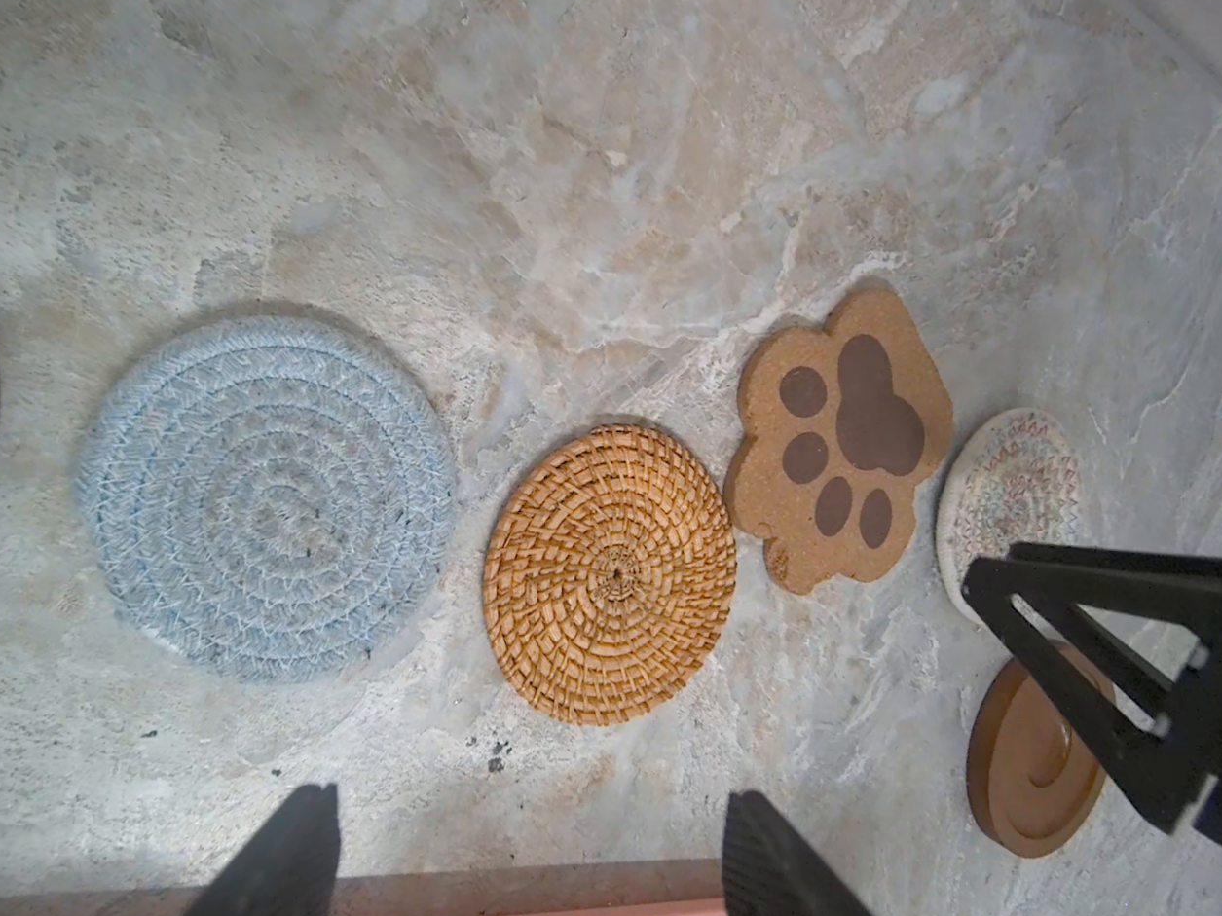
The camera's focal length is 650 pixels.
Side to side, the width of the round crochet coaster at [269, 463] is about 10.5 cm.
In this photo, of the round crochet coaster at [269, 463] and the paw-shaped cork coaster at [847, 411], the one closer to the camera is the round crochet coaster.
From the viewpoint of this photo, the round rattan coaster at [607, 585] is 24.4 cm away.
